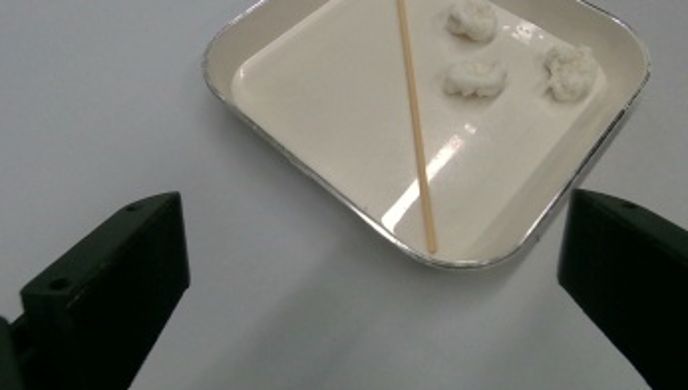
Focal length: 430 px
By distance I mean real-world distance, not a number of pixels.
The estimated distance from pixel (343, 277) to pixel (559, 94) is 12.1 centimeters.
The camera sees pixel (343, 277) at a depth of 15.3 centimeters.
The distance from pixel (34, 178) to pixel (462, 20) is 19.6 centimeters.
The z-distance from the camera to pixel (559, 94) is 18.6 centimeters.
